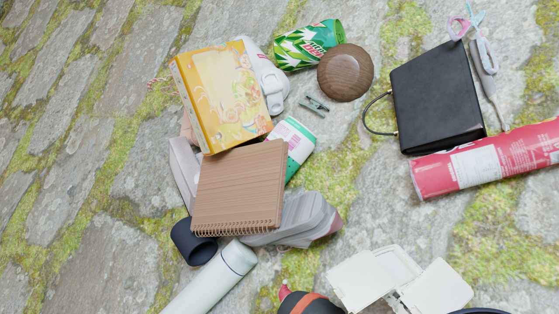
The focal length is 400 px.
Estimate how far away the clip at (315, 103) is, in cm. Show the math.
Endpoints: (299, 100), (324, 117)
Physical size: about 6.4 cm
Apparent size = sqrt((324 - 299)^2 + (117 - 100)^2) = 30 px
Distance = focal length * physical size / apparent size = 400 * 6.4 / 30 = 85.3 cm
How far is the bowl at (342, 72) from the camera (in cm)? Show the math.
Endpoints: (345, 43), (345, 102)
Physical size: about 11.7 cm
Apparent size = 102 - 43 = 59 px
Distance = focal length * physical size / apparent size = 400 * 11.7 / 59 = 79.3 cm
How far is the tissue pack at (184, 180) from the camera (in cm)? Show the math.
Endpoints: (185, 137), (188, 213)
Physical size: about 17.1 cm
Apparent size = sqrt((188 - 185)^2 + (213 - 137)^2) = 76 px
Distance = focal length * physical size / apparent size = 400 * 17.1 / 76 = 90.0 cm
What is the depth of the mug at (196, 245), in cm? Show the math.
Endpoints: (175, 223), (211, 259)
Physical size: about 10.5 cm
Apparent size = sqrt((211 - 175)^2 + (259 - 223)^2) = 51 px
Distance = focal length * physical size / apparent size = 400 * 10.5 / 51 = 82.4 cm
